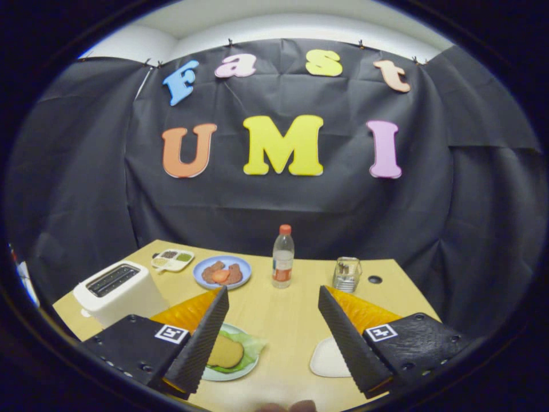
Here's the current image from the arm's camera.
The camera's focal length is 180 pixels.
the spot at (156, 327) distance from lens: 2 inches.
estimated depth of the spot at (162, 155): 33 inches.
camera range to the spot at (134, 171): 31 inches.
